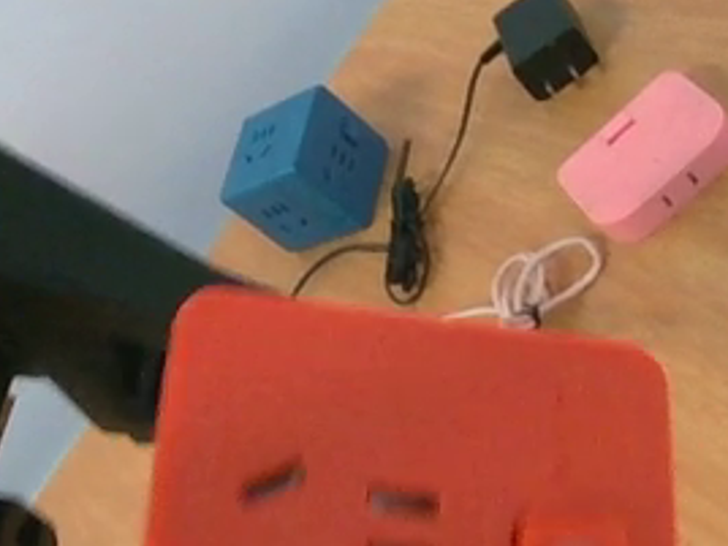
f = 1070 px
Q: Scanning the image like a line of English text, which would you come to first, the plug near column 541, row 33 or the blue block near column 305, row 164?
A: the blue block
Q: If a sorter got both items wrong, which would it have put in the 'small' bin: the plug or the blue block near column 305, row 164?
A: the blue block
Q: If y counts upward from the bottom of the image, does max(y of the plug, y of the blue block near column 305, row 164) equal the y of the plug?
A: yes
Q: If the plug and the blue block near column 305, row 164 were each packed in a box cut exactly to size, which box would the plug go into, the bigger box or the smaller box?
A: the smaller box
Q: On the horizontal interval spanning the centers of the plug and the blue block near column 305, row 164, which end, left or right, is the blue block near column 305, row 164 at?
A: left
